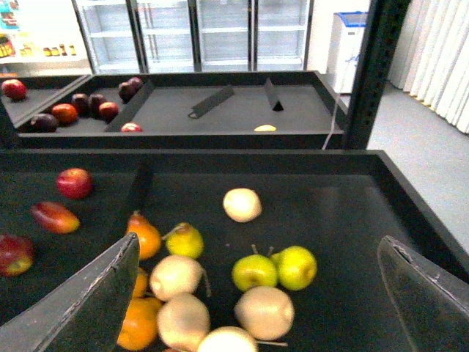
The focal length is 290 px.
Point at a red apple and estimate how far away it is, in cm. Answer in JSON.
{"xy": [74, 181], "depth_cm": 75.7}
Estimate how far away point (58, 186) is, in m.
0.766
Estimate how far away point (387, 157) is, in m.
0.806
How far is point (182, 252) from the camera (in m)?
0.566
